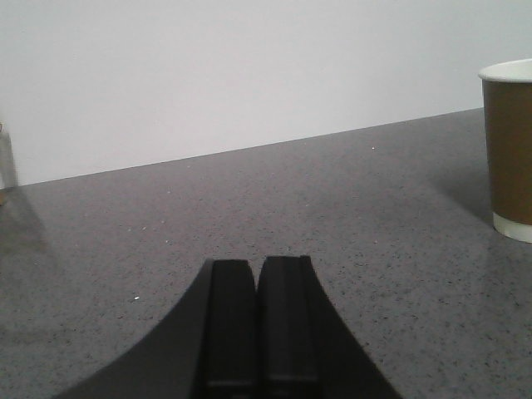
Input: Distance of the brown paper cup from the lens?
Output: I'd say 29.5cm.
